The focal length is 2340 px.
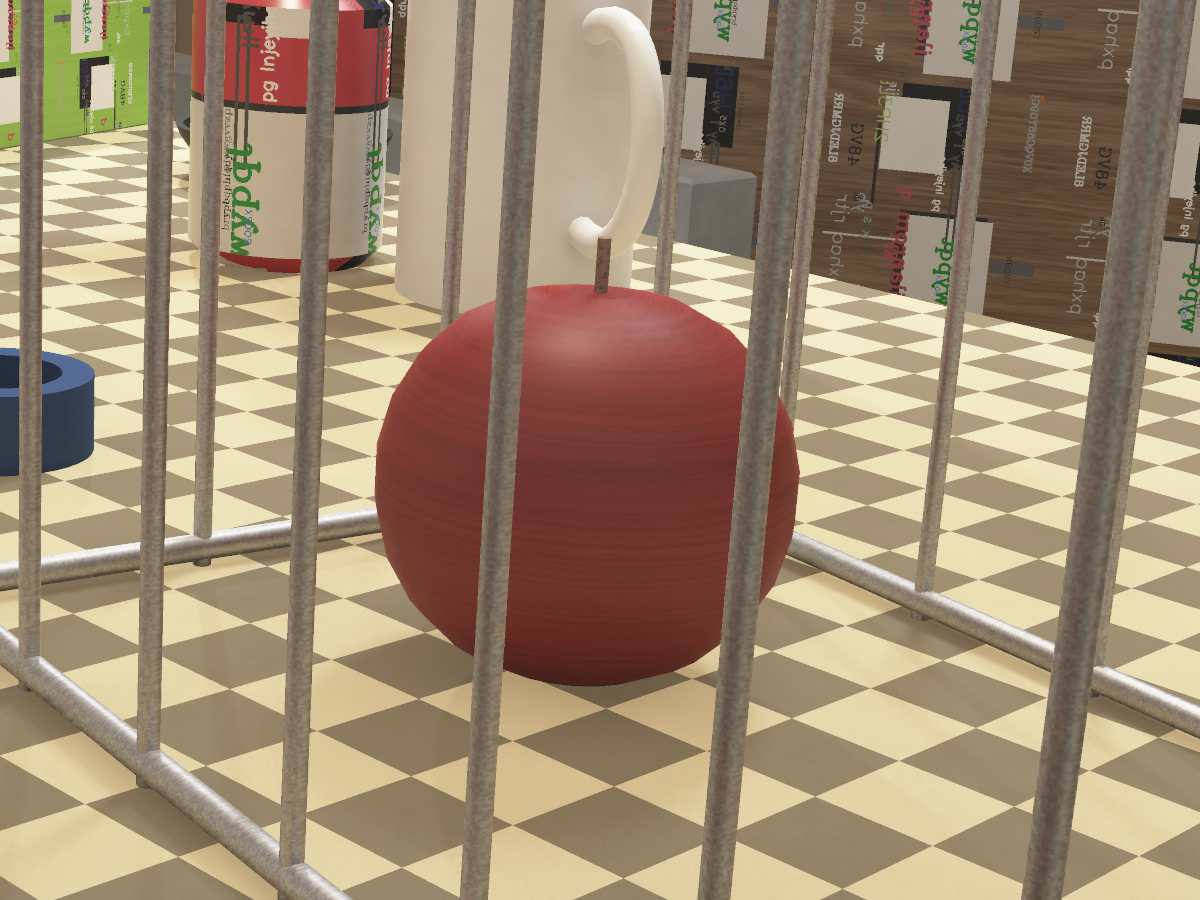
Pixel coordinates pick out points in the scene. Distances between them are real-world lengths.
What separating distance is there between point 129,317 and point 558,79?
149 millimetres

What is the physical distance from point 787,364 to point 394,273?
0.298 m

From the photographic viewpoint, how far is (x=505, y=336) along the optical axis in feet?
0.942

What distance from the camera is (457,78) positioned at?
1.640 feet

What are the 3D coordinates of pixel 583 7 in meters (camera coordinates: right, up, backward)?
(-0.005, 0.135, -0.713)

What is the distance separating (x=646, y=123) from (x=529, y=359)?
0.295 metres

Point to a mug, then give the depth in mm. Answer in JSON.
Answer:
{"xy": [565, 144], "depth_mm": 723}

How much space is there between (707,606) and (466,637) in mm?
44

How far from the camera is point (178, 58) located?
8.476 feet

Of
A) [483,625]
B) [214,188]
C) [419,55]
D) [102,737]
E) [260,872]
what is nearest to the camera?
[483,625]

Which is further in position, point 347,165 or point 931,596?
point 347,165

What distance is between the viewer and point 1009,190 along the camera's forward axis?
3.009m

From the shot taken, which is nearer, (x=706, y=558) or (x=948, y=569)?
(x=706, y=558)

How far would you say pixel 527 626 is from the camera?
0.413m

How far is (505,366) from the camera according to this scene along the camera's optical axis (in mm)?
288

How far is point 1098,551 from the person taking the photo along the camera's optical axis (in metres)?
0.216

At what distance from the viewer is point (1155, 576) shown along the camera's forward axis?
0.532m

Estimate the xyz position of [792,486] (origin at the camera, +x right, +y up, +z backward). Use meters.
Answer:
(0.035, -0.007, -0.430)
